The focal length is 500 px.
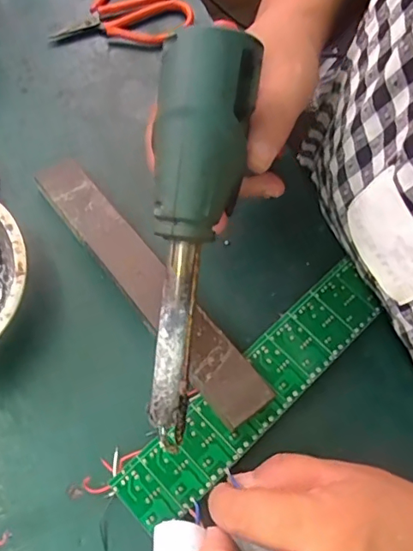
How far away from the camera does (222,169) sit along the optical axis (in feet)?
0.699

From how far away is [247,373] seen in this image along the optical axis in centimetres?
27.6

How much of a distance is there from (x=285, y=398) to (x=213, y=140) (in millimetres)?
154

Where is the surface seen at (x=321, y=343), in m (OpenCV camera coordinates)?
(0.067, 0.041, 0.305)

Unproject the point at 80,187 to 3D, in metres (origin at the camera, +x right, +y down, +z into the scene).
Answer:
(-0.085, -0.058, 0.329)

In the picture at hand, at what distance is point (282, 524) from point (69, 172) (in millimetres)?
250

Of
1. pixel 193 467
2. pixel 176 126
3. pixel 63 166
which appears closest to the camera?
pixel 176 126

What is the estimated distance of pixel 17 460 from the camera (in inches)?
10.61

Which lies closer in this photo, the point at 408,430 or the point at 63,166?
the point at 408,430

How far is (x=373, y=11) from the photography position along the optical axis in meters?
0.261

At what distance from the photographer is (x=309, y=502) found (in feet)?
0.730

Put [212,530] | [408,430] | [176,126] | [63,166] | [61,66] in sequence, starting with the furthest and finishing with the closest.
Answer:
[61,66]
[63,166]
[408,430]
[212,530]
[176,126]

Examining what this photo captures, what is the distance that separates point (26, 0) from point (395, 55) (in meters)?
0.314

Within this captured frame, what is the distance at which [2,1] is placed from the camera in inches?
15.78

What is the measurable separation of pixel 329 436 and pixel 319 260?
4.46 inches

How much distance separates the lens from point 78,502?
265 millimetres

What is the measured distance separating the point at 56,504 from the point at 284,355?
0.154 m

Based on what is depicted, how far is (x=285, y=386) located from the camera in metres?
0.291

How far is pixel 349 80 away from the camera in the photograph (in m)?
0.280

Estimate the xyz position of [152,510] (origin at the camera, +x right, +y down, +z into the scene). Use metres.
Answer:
(-0.028, 0.122, 0.253)

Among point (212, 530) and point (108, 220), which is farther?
point (108, 220)

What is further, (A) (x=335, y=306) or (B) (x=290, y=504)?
(A) (x=335, y=306)

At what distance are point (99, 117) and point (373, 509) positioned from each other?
1.008 feet
